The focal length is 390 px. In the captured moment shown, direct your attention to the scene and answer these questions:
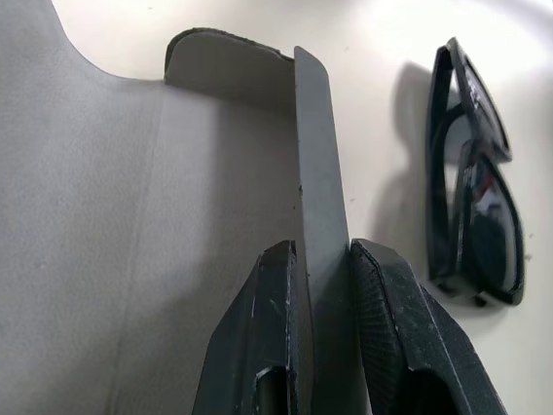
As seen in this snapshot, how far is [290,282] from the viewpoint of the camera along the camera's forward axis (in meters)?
0.08

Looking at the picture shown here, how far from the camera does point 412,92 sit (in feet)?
0.68

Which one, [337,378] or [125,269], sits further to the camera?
[125,269]

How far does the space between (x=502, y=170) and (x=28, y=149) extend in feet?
0.70

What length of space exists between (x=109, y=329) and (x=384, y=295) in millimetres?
66

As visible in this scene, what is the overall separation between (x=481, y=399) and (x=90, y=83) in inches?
5.42

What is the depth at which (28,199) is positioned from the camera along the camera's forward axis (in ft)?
0.33

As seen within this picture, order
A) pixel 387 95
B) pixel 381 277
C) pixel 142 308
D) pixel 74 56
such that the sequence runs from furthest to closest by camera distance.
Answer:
pixel 387 95, pixel 74 56, pixel 142 308, pixel 381 277

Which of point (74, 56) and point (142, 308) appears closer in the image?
point (142, 308)

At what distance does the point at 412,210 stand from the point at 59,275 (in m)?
0.13

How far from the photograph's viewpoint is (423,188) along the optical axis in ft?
0.57

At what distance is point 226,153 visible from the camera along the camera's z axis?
0.13m

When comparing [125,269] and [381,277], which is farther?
[125,269]

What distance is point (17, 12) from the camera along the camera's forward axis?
0.422 feet

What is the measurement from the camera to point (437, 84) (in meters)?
0.20

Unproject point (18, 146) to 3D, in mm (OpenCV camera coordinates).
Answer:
(-71, -17, 107)

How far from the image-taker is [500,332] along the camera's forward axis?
0.15 metres

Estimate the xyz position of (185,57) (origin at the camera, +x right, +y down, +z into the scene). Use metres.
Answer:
(-0.031, -0.050, 0.131)

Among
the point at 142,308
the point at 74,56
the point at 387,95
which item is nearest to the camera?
the point at 142,308

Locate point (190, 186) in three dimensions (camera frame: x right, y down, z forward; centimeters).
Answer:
(-2.7, -0.6, 12.1)

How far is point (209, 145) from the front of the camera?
13.2 centimetres

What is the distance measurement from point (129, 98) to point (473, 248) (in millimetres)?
134

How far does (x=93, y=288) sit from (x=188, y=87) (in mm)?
79
